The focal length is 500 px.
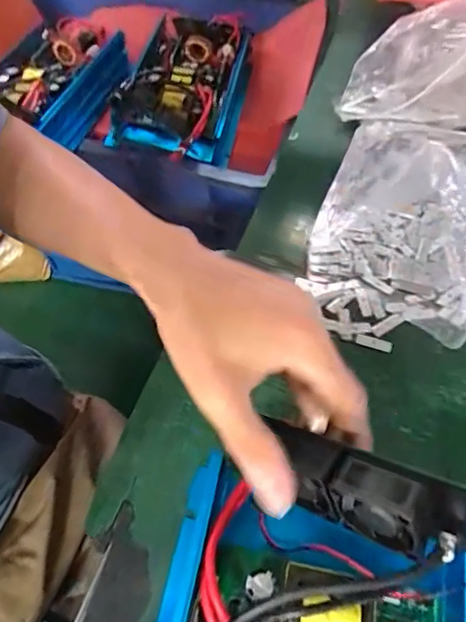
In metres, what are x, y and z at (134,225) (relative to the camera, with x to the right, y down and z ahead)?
(-0.060, -0.052, 0.301)

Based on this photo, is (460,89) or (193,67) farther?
(193,67)

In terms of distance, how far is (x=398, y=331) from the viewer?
36.6 centimetres

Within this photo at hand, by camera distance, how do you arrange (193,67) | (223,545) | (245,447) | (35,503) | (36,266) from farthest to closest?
(36,266) → (193,67) → (35,503) → (223,545) → (245,447)

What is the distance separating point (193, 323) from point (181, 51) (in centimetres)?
65.3

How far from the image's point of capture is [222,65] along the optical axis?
2.387ft

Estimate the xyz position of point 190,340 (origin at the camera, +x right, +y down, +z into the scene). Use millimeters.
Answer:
(-21, 14, 248)

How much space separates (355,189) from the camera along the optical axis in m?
0.42

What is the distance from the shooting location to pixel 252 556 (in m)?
0.28

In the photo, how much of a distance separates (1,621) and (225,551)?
23.0 centimetres

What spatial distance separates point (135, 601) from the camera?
11.47 inches

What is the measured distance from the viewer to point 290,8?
0.81 m

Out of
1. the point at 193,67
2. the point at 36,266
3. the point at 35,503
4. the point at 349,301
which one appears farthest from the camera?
the point at 36,266

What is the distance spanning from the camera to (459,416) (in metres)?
0.34

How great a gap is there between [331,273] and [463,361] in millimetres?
115

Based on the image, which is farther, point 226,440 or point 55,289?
point 55,289

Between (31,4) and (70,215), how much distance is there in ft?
2.32

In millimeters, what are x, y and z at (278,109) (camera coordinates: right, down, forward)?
(82, -367, 899)

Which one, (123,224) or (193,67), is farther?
(193,67)

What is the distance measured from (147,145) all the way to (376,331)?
43.8 cm

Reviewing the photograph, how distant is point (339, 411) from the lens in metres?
0.26

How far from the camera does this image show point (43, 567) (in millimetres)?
420

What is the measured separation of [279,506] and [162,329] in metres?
0.10
